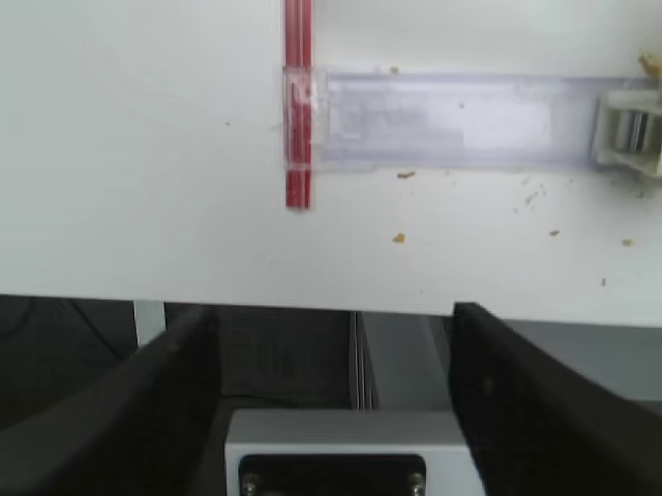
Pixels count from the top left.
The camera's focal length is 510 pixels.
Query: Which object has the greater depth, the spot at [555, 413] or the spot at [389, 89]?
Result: the spot at [389, 89]
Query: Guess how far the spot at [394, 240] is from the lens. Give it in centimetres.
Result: 22 centimetres
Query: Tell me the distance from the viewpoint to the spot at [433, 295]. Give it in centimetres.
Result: 23 centimetres
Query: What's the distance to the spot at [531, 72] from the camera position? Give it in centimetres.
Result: 20 centimetres
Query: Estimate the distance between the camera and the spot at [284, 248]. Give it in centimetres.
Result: 22 centimetres
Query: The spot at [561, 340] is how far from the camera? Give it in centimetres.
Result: 24 centimetres
